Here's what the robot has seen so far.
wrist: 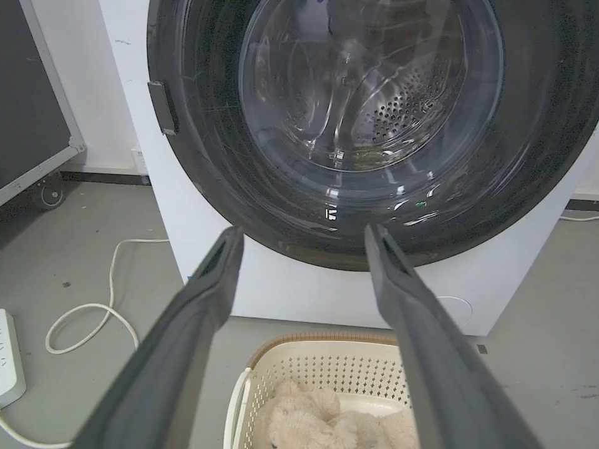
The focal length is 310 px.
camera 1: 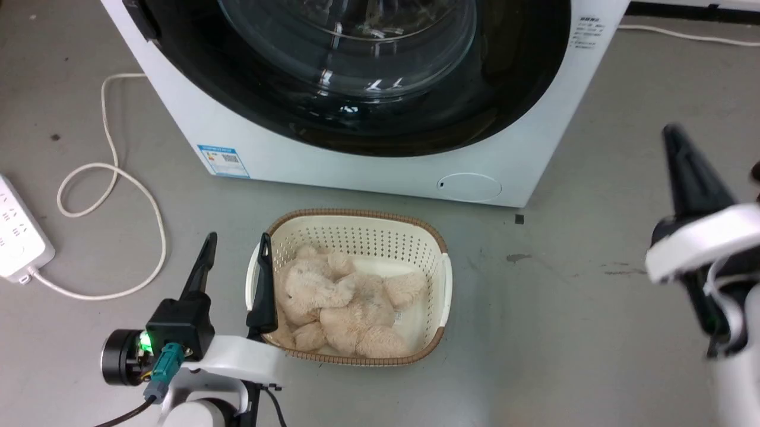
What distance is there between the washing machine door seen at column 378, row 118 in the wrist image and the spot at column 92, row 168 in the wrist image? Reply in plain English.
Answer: Looks like 1.173 metres.
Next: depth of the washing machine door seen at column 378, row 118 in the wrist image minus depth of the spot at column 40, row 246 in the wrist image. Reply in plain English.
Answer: Around -0.510 metres, I think.
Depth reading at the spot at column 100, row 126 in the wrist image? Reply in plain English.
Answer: 1.054 metres, roughly.
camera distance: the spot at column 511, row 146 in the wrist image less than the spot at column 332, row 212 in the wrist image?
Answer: yes
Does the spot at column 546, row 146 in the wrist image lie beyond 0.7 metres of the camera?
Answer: no
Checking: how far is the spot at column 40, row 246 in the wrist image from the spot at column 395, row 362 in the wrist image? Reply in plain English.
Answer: About 1.034 metres, straight-line.
